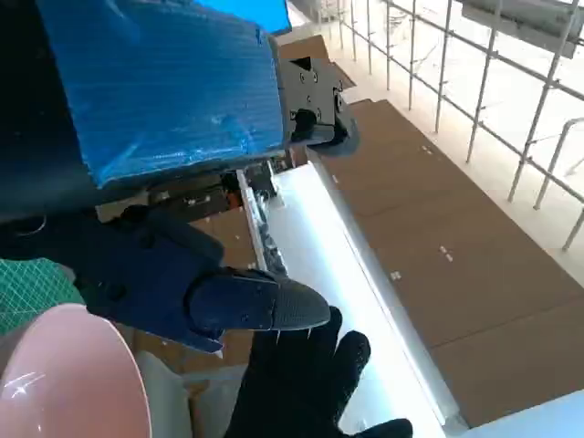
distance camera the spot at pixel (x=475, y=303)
It's roughly 1.95 metres from the lens.
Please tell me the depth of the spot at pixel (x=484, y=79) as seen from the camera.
Roughly 3.09 metres.
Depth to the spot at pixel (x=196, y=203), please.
I'd estimate 3.09 metres.
